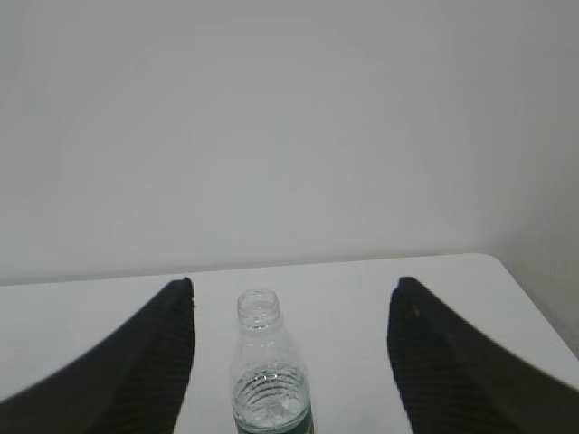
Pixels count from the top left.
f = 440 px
Find the depth of the surface at 420,277. Tell me briefly. Maybe 614mm.
Which one is closer up, the surface at 502,25 or the bottle at 269,363? Tell me briefly. The bottle at 269,363.
Check whether the surface at 47,94 lies at a greater depth than the surface at 126,297. nope
Please compute the straight-line distance between the bottle at 269,363 and the surface at 126,297. Tell me briefly. roughly 372mm
